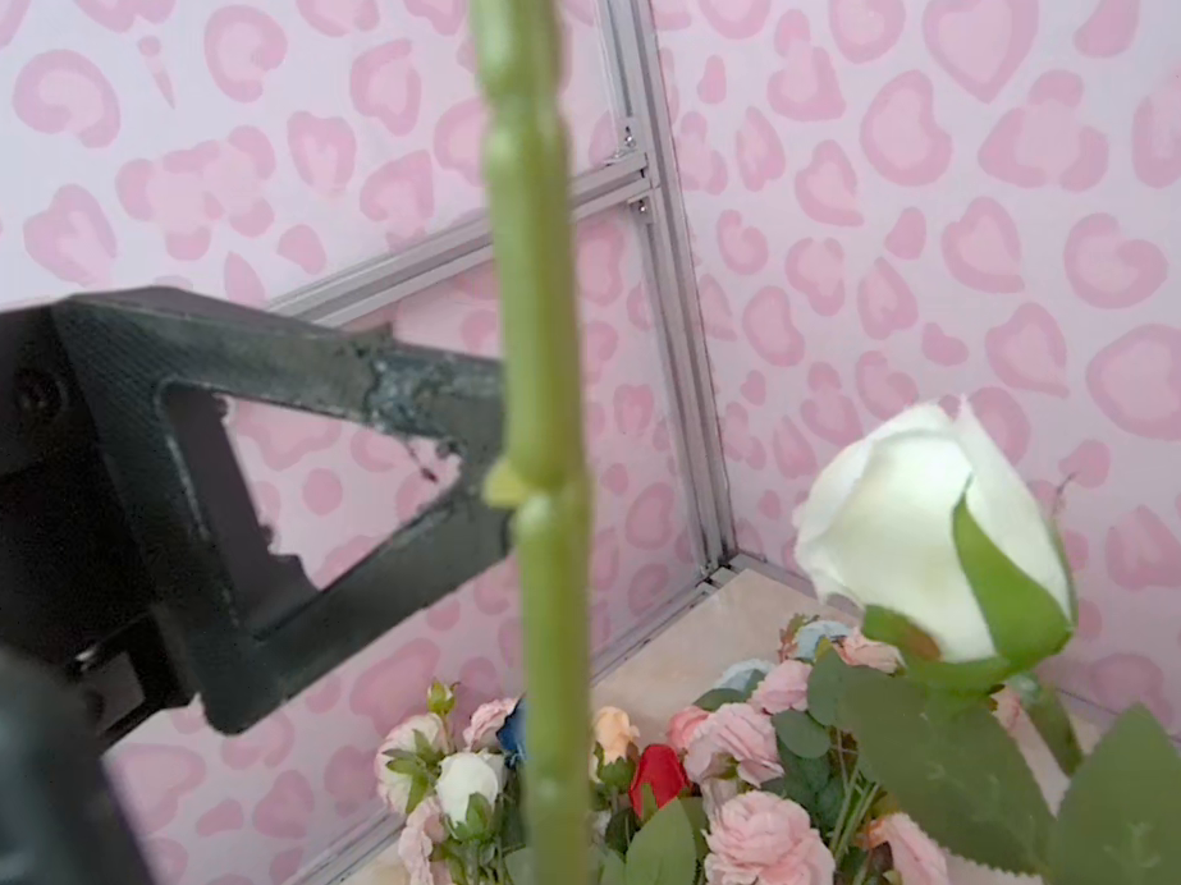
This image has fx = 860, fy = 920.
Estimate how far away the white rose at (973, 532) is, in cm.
17.8
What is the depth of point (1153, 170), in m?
0.496
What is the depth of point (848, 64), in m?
0.617
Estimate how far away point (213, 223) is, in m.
0.608
